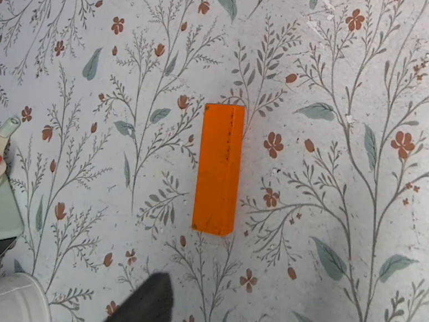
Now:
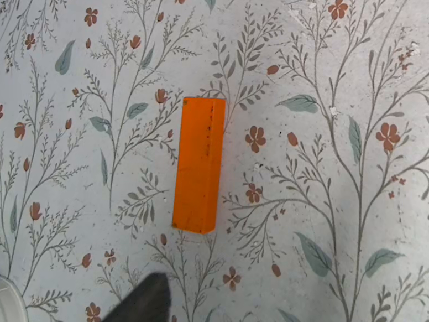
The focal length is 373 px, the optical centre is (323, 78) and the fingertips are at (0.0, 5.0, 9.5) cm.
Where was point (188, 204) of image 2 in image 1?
[207, 207]
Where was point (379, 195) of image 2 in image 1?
[393, 201]
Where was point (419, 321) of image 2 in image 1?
out of view
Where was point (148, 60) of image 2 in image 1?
[172, 67]
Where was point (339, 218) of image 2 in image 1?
[354, 223]
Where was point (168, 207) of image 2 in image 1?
[188, 210]
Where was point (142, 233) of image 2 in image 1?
[162, 234]
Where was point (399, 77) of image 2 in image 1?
[414, 87]
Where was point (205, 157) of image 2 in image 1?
[225, 162]
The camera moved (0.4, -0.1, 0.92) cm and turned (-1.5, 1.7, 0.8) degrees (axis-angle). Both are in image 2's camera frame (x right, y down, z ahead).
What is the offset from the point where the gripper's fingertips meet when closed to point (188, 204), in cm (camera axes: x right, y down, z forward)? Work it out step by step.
Same point in image 1: (207, 207)
Lens distortion: small
Without the rotation = (207, 207) rotated by (1.5, -1.7, -0.8) degrees = (198, 199)
Parallax in x = 198 - 188 = 10 px
Pixels from centre = 198 - 323 = -125 px
Depth = (focal length * move right - pixels from centre * move ahead) / parallax = (373 * 0.4 - (-125) * 0.92) / 10 = (149.2 - (-115)) / 10 = 264.2 / 10 = 26.4 cm
Right of the camera ≈ -9.6 cm
Down from the camera ≈ 8.4 cm
From the fingertips = (right, down, depth) - fingertips = (-9.6, 8.4, 26.4) - (0.0, 5.0, 9.5) = (-9.6, 3.4, 16.9) cm
Between the fingers? no
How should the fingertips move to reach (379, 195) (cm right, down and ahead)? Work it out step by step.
Same point in image 1: (393, 201)
Lens distortion: small
Without the rotation = (393, 201) rotated by (1.5, -1.7, -0.8) degrees = (383, 189)
Parallax in y = 189 - 195 = -6 px, too small to triangulate
Depth ≈ 23.3 cm
Right of the camera ≈ 3.5 cm
Down from the camera ≈ 6.8 cm
From the fingertips = (right, down, depth) - fingertips = (3.5, 6.8, 23.3) - (0.0, 5.0, 9.5) = (3.5, 1.8, 13.8) cm
Between the fingers? no
